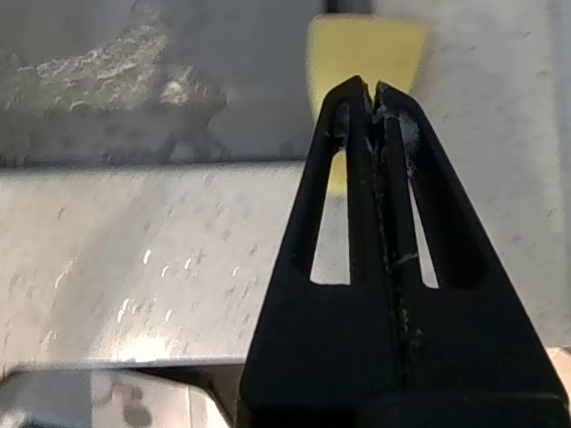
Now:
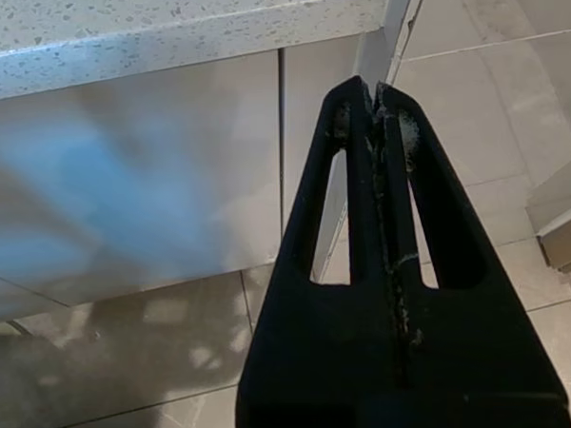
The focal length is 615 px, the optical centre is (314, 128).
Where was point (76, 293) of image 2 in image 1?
hidden
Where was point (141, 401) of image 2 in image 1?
hidden
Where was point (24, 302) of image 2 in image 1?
hidden
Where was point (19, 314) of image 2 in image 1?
hidden
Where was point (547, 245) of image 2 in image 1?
out of view
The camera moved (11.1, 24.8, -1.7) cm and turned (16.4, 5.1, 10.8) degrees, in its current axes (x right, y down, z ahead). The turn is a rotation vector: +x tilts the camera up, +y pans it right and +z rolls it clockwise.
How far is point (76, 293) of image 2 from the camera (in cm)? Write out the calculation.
Match in image 1: hidden, so can't triangulate
Estimated depth ≈ 87.8 cm
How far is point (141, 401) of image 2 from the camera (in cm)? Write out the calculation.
Match in image 1: hidden, so can't triangulate
Estimated depth ≈ 92.6 cm
